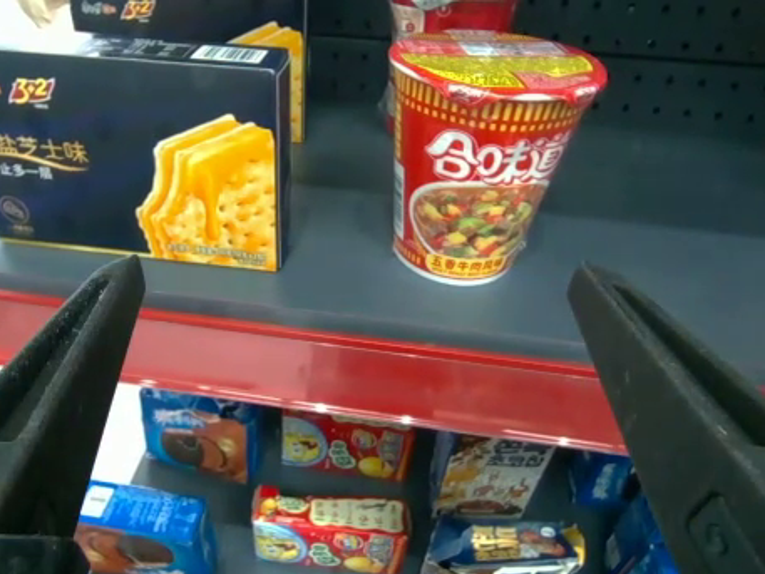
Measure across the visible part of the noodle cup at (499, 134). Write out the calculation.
Physical size ≈ 13.5 cm
Opposite edges: (497, 34), (503, 274)
Size in pixels = √((503 − 497)² + (274 − 34)²) = 240 px
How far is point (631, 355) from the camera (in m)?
0.10
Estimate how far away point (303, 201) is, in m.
0.40
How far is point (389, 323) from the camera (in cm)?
30.8
